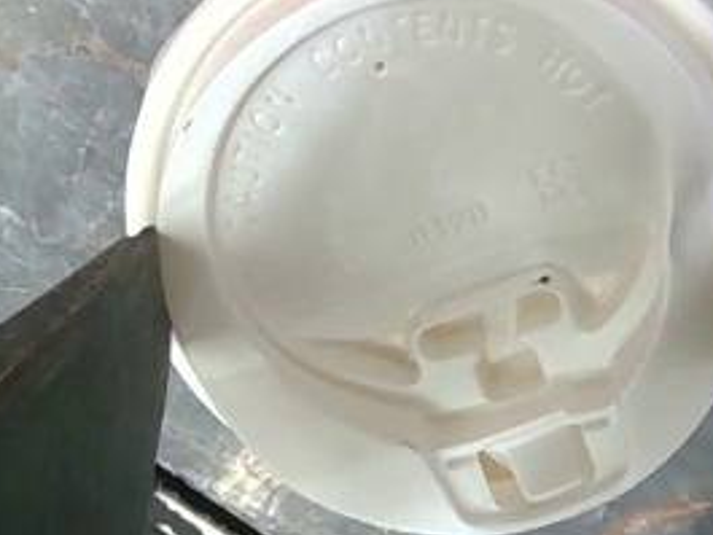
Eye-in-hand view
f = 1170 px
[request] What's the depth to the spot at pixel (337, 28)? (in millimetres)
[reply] 136 millimetres.
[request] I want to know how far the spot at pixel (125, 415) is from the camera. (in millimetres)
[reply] 127 millimetres.
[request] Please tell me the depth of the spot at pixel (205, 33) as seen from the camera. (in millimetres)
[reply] 141 millimetres.
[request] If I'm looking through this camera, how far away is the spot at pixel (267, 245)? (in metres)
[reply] 0.149 metres.
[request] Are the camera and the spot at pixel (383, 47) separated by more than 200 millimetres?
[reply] Nope.
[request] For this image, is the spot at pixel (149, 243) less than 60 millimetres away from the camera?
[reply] Nope.
